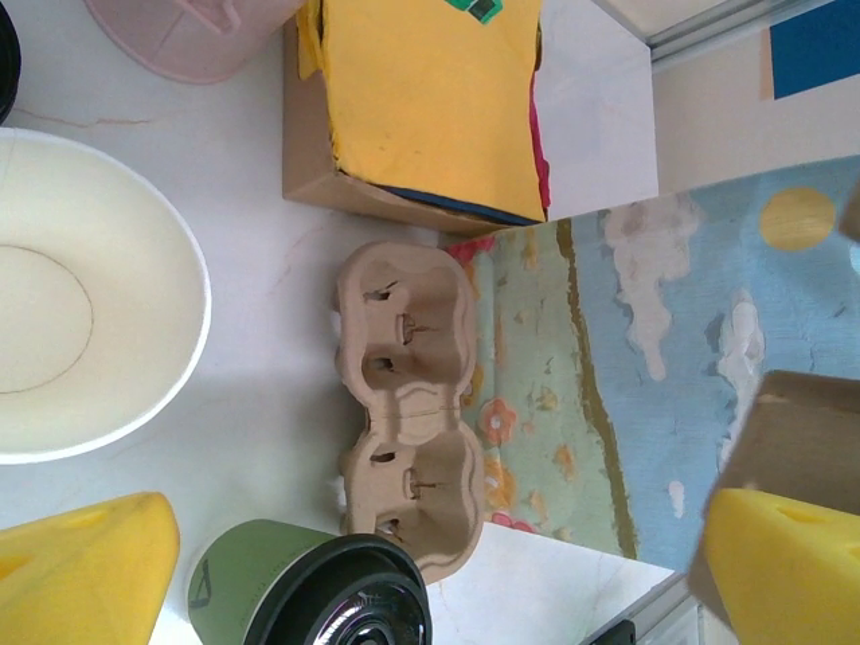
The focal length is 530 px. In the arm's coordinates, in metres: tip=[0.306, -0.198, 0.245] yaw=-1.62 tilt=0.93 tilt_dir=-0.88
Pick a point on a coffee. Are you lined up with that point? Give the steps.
Coffee: at (316, 594)
Spot straight below the gripper: (110, 439)
Gap right in the image: about 0.046 m
Gap up in the image: about -0.055 m
Image right, in the arm's axes = (cos(yaw), sin(yaw)) = (cos(-1.62), sin(-1.62)) = (-0.049, -0.999)
Image up, in the arm's axes = (-sin(yaw), cos(yaw)) = (0.999, -0.049)
Move = gap right * image right + gap up * image up = 0.046 * (-0.049, -0.999) + (-0.055) * (0.999, -0.049) = (-0.057, -0.043) m
Target = tip + move = (0.306, -0.198) + (-0.057, -0.043) = (0.249, -0.241) m
Distance to move = sqrt((-0.057)^2 + (-0.043)^2) = 0.071 m
Lined up (within 0.02 m)? 0.071 >= 0.02, so no
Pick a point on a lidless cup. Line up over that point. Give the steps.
Lidless cup: at (81, 337)
Spot straight below the gripper: (110, 439)
Gap right in the image: about -0.018 m
Gap up in the image: about 0.047 m
Image right, in the arm's axes = (cos(yaw), sin(yaw)) = (cos(-1.62), sin(-1.62)) = (-0.049, -0.999)
Image up, in the arm's axes = (-sin(yaw), cos(yaw)) = (0.999, -0.049)
Move = gap right * image right + gap up * image up = -0.018 * (-0.049, -0.999) + 0.047 * (0.999, -0.049) = (0.048, 0.016) m
Target = tip + move = (0.306, -0.198) + (0.048, 0.016) = (0.354, -0.182) m
Distance to move = sqrt(0.048^2 + 0.016^2) = 0.051 m
Already lined up (within 0.02 m)? 0.051 >= 0.02, so no
